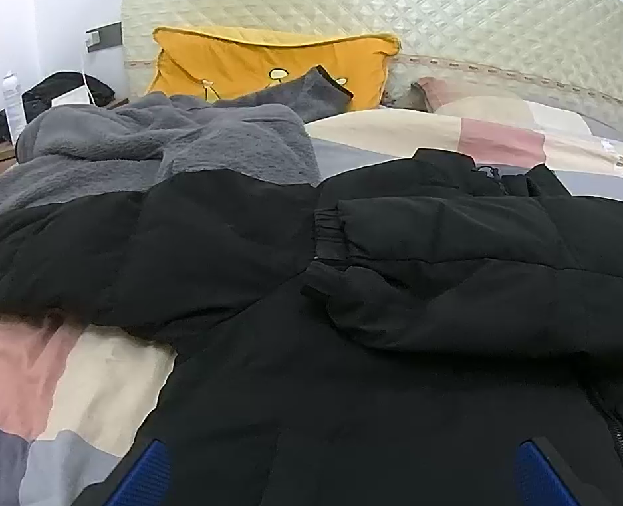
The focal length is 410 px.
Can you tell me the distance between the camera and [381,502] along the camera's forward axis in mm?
156

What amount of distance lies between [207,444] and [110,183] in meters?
0.433

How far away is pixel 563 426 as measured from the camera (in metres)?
0.180

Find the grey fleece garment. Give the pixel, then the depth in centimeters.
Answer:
[160,150], 53.3 centimeters

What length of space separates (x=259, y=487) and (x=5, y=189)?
0.602 m

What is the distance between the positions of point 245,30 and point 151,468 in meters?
1.102

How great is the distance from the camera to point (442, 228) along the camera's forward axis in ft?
0.928

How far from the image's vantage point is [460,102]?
87.5cm

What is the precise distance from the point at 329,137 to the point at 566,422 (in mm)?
569

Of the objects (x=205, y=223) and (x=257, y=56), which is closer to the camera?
(x=205, y=223)

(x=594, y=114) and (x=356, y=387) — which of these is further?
(x=594, y=114)

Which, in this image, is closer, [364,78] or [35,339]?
[35,339]

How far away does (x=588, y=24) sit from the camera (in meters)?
0.854

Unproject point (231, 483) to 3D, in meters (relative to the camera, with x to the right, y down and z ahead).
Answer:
(-0.042, 0.111, 0.175)

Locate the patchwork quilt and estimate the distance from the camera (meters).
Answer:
(14, 363), 0.286 meters

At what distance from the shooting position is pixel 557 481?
0.236 feet

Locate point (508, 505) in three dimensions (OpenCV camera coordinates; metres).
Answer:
(0.087, 0.109, 0.140)

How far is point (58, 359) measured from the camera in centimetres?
29.3

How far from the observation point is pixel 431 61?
3.298ft
